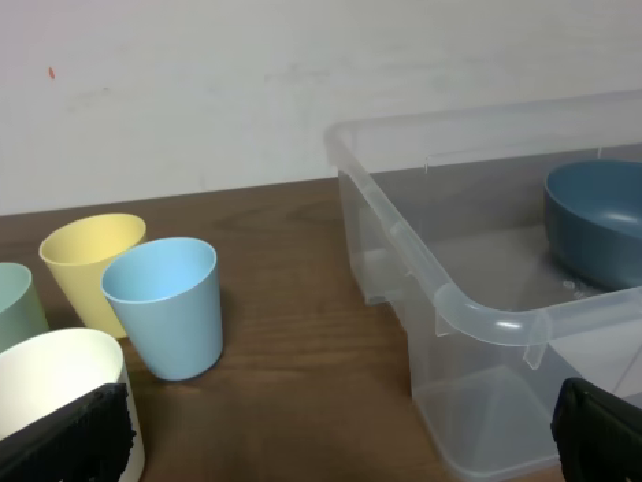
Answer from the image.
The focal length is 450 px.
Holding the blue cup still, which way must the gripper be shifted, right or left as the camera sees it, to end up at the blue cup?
left
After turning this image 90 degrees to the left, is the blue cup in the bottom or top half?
bottom
